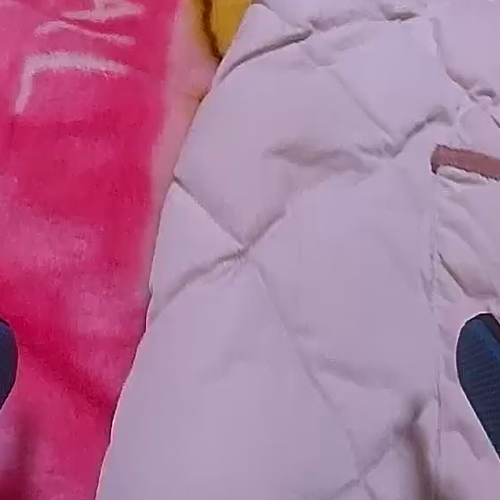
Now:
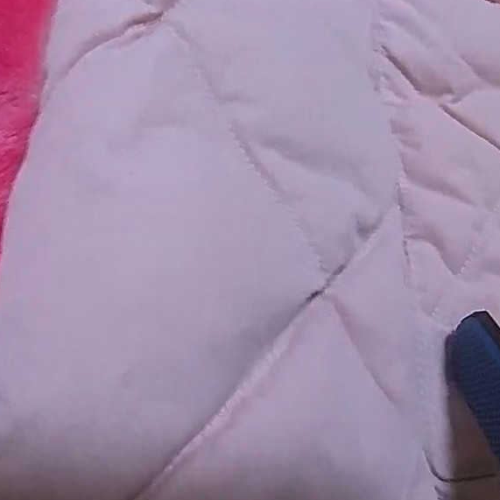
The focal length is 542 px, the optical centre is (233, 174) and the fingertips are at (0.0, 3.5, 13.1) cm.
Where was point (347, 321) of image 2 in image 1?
out of view
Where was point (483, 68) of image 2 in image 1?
out of view
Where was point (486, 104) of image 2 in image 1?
out of view
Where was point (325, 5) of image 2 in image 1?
[387, 226]
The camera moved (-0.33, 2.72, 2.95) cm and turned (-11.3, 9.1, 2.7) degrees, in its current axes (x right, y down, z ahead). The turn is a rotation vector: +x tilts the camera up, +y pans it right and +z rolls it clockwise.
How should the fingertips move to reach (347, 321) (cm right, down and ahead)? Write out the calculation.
In image 1: out of view, so can't triangulate
Depth: about 9.7 cm
Right of the camera = (x - centre x) * depth / focal length = (347 - 233) * 9.7 / 542 = 2.0 cm
Down from the camera = (y - centre y) * depth / focal length = (321 - 174) * 9.7 / 542 = 2.6 cm
Offset = (right, down, depth) - fingertips = (2.0, 2.6, 9.7) - (0.0, 3.5, 13.1) = (2.0, -0.9, -3.4) cm
Between the fingers? maybe
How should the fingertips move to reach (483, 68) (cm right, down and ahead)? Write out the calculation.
In image 1: out of view, so can't triangulate
Depth: about 15.4 cm
Right of the camera: about 7.8 cm
Down from the camera: about -3.3 cm
Offset = (right, down, depth) - fingertips = (7.8, -3.3, 15.4) - (0.0, 3.5, 13.1) = (7.8, -6.8, 2.3) cm
Between the fingers? no
